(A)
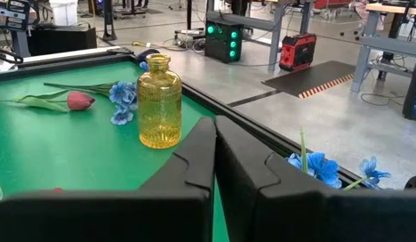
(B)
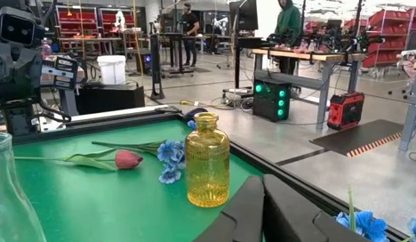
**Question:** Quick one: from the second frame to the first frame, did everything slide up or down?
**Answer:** Up.

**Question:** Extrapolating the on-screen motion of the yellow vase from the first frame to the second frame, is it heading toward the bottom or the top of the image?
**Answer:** The bottom.

